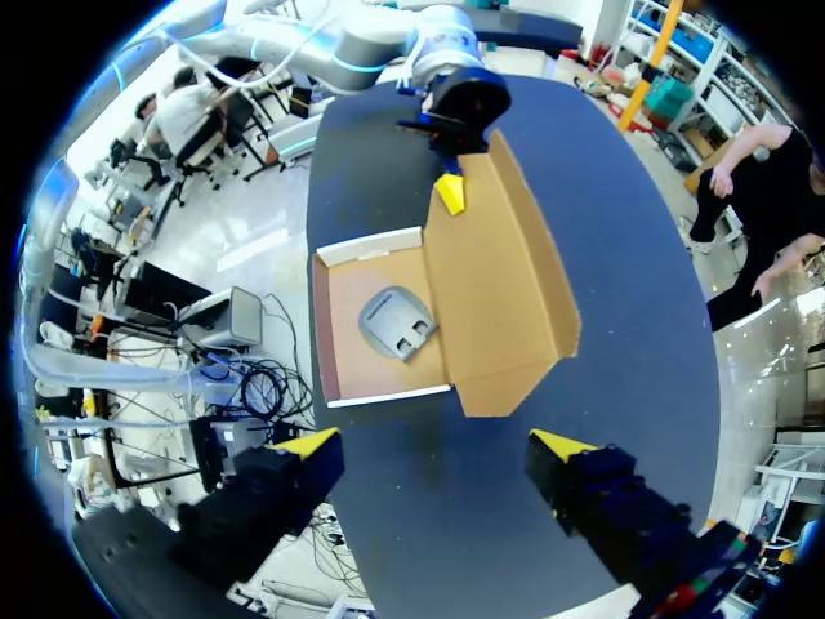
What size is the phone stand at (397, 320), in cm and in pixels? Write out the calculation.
Actual span ≈ 8.1 cm
Opposite edges: (373, 346), (419, 299)
Span in the image = √((419 - 373)² + (346 - 299)²) = 66 px
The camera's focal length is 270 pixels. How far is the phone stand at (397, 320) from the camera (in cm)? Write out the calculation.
Depth = focal length · actual span / span in the image = 270 · 8.1 / 66 = 33.1 cm
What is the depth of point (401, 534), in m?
0.288
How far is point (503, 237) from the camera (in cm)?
20.1
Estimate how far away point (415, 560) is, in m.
0.277
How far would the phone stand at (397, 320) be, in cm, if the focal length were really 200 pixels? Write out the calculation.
Depth = focal length · actual span / span in the image = 200 · 8.1 / 66 = 24.5 cm
